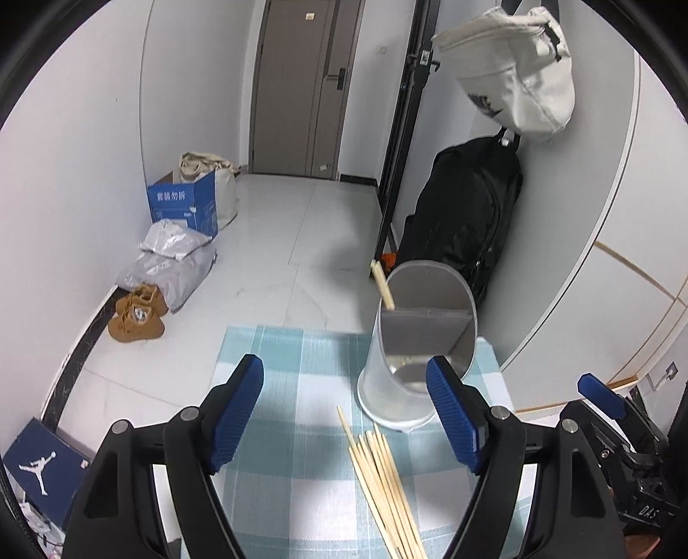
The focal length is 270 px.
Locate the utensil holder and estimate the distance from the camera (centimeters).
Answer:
(419,344), 28.6 centimeters

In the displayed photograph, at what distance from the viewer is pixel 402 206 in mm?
1363

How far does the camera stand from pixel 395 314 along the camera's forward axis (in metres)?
0.26

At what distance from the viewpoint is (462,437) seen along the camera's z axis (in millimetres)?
72

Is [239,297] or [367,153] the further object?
[367,153]

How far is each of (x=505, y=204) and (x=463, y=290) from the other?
24.8 cm

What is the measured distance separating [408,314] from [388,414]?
121mm

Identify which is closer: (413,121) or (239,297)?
(413,121)

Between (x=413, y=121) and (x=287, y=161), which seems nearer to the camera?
(x=413, y=121)

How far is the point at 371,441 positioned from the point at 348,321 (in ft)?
2.43

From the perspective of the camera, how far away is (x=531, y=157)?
0.37m

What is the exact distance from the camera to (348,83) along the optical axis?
5.722 ft

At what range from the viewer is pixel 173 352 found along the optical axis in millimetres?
774

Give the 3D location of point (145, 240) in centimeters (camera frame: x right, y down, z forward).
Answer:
(-92.4, -25.2, 96.9)

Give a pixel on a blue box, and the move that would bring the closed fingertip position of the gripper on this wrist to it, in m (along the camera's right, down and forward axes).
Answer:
(183, 204), offset (-0.743, -0.449, 0.891)

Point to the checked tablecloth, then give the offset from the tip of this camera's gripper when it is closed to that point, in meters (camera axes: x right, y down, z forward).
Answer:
[280,387], offset (-0.083, 0.088, 0.197)

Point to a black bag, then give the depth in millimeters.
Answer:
(465, 215), 416 millimeters

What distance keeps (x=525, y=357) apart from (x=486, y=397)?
0.16 m

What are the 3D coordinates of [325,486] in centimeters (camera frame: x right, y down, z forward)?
(-2.0, 21.3, 23.7)

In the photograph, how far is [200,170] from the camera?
1.17m

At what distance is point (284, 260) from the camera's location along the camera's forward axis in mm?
1270
